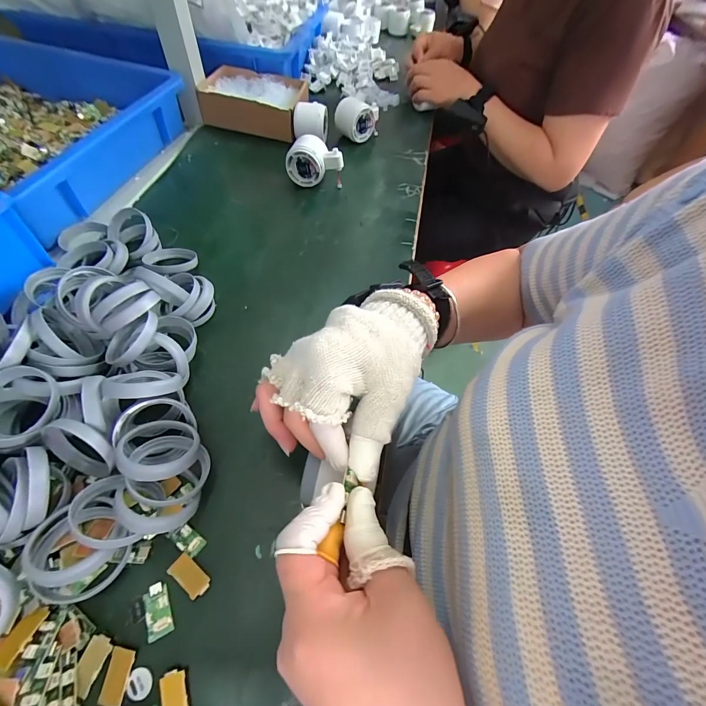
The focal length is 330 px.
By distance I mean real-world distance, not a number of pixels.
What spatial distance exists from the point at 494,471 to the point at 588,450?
0.049m

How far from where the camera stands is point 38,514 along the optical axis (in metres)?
0.244

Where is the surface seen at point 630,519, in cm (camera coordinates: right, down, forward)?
(12.1, 7.3, 14.5)

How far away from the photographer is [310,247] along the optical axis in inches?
18.03

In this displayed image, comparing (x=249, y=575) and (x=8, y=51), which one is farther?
(x=8, y=51)

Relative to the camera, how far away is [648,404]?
0.160 meters

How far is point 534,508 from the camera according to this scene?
0.170m

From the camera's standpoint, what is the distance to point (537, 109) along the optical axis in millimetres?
624

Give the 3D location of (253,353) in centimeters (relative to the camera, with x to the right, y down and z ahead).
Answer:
(-10.9, 0.0, 36.2)

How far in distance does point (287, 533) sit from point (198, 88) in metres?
0.729

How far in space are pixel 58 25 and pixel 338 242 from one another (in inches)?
31.51

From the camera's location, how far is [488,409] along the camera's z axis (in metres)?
0.211

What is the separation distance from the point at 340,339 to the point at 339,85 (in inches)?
32.85

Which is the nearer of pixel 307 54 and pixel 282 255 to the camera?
pixel 282 255

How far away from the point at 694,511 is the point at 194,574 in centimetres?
30.0

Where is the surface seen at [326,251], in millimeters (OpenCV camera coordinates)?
(-36, -142, 460)

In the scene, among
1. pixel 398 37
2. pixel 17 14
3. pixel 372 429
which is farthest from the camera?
pixel 398 37

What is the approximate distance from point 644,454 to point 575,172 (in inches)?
27.50

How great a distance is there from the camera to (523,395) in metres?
0.199

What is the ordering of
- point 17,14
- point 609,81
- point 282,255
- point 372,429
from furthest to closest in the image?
point 17,14
point 609,81
point 282,255
point 372,429

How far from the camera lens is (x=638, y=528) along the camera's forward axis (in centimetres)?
14.2

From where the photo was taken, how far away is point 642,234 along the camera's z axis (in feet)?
0.641

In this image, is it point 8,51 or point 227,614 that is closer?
point 227,614
